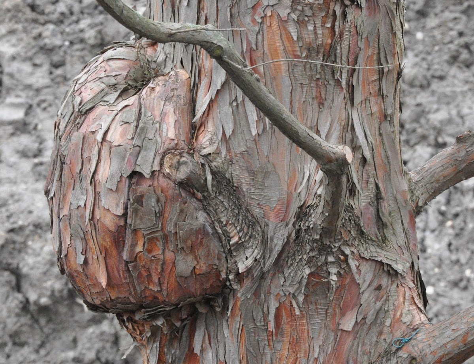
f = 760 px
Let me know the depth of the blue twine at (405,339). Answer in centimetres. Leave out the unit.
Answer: 102.6
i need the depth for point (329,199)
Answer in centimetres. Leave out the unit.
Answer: 92.4
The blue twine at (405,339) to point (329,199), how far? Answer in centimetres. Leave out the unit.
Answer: 24.5
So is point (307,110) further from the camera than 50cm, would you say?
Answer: Yes
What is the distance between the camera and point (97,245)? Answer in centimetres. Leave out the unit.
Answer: 101.6
